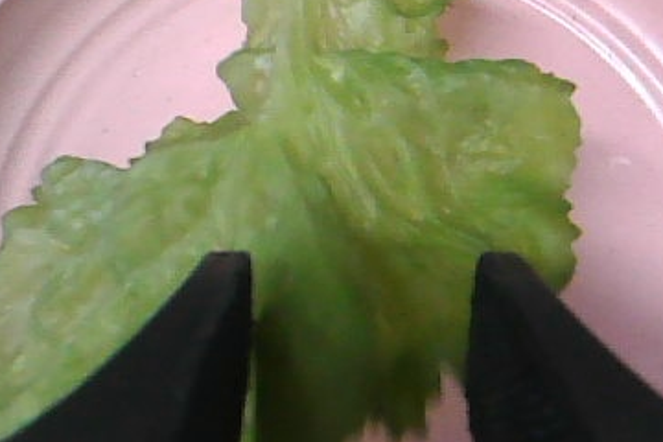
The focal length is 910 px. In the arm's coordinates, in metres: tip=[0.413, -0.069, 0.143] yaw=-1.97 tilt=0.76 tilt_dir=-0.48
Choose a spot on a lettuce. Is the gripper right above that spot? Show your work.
Lettuce: at (369, 162)
Going straight down, the gripper lands at: (348, 344)
Gap right in the image: about 0.003 m
Gap up in the image: about 0.032 m
Image right, in the arm's axes = (cos(yaw), sin(yaw)) = (cos(-1.97), sin(-1.97)) = (-0.389, -0.921)
Image up, in the arm's axes = (-sin(yaw), cos(yaw)) = (0.921, -0.389)
Move = gap right * image right + gap up * image up = 0.003 * (-0.389, -0.921) + 0.032 * (0.921, -0.389) = (0.028, -0.015) m
Goal = tip + move = (0.413, -0.069) + (0.028, -0.015) = (0.441, -0.084) m
Length of the move = sqrt(0.028^2 + (-0.015)^2) = 0.032 m
Lined up (within 0.02 m)? 0.032 >= 0.02, so no
